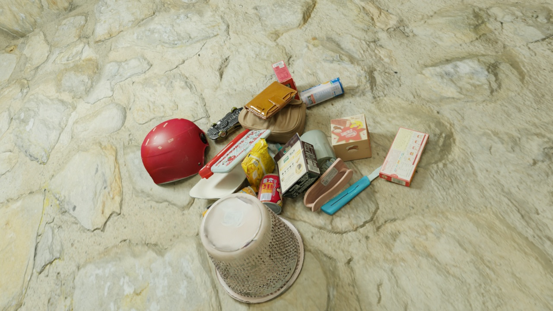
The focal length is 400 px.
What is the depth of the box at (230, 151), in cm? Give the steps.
Edge pixels: (206, 178), (259, 130)
Actual size: about 20.6 cm
Apparent size = sqrt((259 - 206)^2 + (178 - 130)^2) = 72 px
Distance = focal length * actual size / apparent size = 400 * 20.6 / 72 = 114.4 cm
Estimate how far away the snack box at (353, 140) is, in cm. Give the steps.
Edge pixels: (346, 117), (354, 160)
Actual size: about 11.8 cm
Apparent size = sqrt((354 - 346)^2 + (160 - 117)^2) = 44 px
Distance = focal length * actual size / apparent size = 400 * 11.8 / 44 = 107.3 cm
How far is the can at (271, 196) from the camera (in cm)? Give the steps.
Edge pixels: (272, 173), (277, 214)
Actual size: about 10.9 cm
Apparent size = sqrt((277 - 272)^2 + (214 - 173)^2) = 41 px
Distance = focal length * actual size / apparent size = 400 * 10.9 / 41 = 106.3 cm
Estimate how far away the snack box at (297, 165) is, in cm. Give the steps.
Edge pixels: (290, 138), (302, 191)
Actual size: about 14.0 cm
Apparent size = sqrt((302 - 290)^2 + (191 - 138)^2) = 54 px
Distance = focal length * actual size / apparent size = 400 * 14.0 / 54 = 103.7 cm
